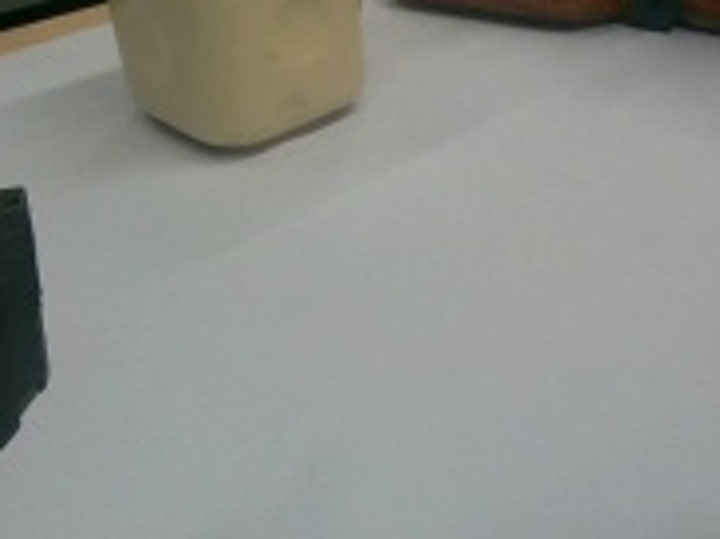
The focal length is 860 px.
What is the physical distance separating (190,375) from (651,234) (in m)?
0.152

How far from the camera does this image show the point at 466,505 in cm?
19.5

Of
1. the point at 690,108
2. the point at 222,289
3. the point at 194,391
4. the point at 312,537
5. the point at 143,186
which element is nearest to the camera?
the point at 312,537

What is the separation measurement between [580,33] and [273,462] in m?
0.307

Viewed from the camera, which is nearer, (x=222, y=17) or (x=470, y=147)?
(x=222, y=17)

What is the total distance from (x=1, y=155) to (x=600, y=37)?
287 mm

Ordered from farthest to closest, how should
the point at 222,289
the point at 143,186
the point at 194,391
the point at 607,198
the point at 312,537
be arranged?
the point at 143,186 > the point at 607,198 > the point at 222,289 > the point at 194,391 > the point at 312,537

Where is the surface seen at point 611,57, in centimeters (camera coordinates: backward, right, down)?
(-40.0, 12.1, -10.2)

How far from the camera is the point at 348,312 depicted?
25.3cm

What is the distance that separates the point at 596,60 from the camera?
398 mm

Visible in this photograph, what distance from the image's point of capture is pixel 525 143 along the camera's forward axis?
333 mm

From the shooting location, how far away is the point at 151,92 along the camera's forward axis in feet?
1.118

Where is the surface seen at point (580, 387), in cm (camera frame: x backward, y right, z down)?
(-22.3, 5.7, 3.0)

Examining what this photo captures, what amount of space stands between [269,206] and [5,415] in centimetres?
21.9

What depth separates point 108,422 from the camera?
222 millimetres

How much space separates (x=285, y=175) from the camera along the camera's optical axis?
1.059 feet

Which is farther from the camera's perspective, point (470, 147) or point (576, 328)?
point (470, 147)

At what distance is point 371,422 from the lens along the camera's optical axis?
8.53 inches

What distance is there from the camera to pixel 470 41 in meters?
0.426

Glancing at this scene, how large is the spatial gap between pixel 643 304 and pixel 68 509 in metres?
0.162

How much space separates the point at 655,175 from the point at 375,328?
0.429 feet

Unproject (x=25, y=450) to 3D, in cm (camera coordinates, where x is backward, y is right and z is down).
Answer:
(-21.5, -8.2, 4.4)

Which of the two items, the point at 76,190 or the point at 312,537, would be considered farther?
the point at 76,190
